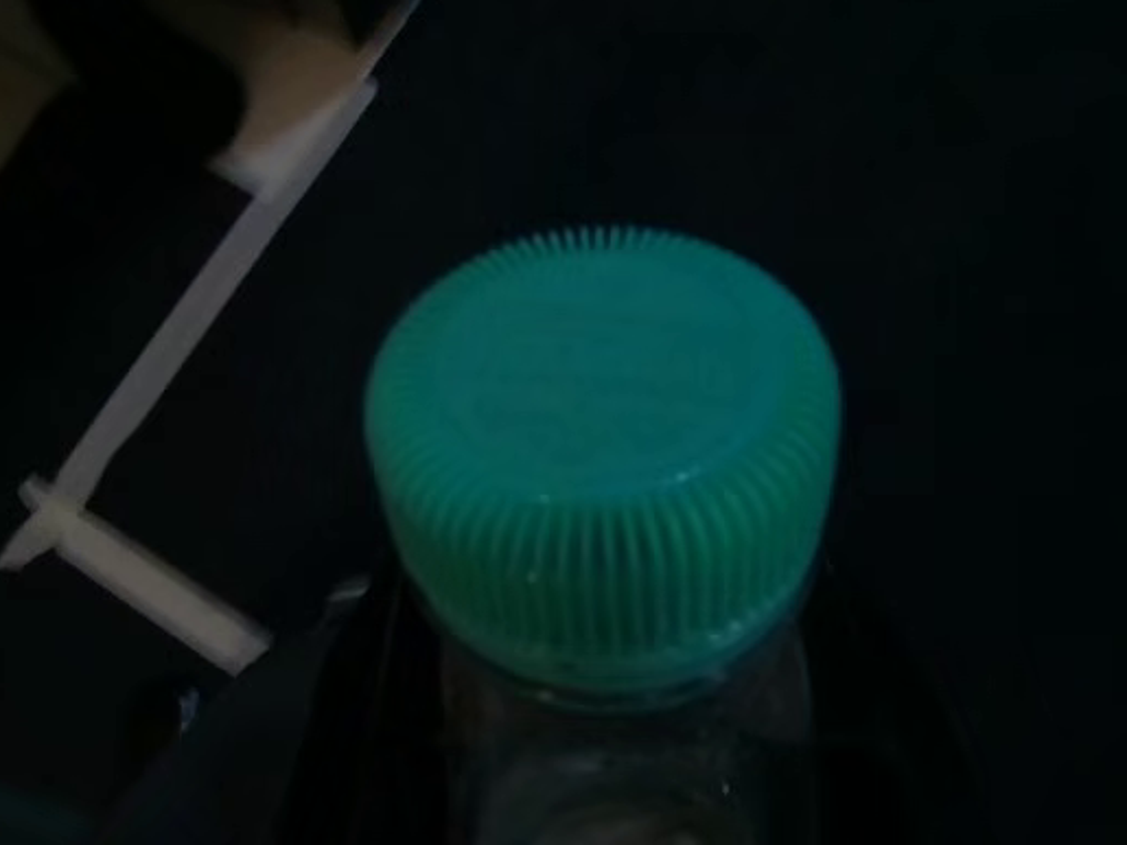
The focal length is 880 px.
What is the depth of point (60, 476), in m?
0.608
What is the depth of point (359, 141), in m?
0.638
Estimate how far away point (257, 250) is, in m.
0.629
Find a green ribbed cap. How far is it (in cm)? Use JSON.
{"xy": [605, 419], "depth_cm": 6.1}
